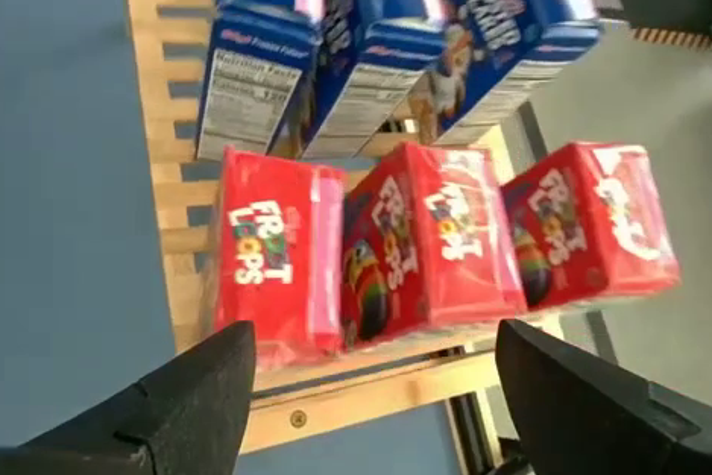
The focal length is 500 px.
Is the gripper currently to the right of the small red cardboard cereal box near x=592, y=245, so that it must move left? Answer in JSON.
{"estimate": false}

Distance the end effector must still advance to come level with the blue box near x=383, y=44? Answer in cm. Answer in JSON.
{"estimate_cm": 14.4}

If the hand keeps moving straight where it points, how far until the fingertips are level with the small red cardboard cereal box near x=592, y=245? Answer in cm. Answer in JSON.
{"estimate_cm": 12.2}

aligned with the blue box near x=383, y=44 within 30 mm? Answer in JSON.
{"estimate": false}

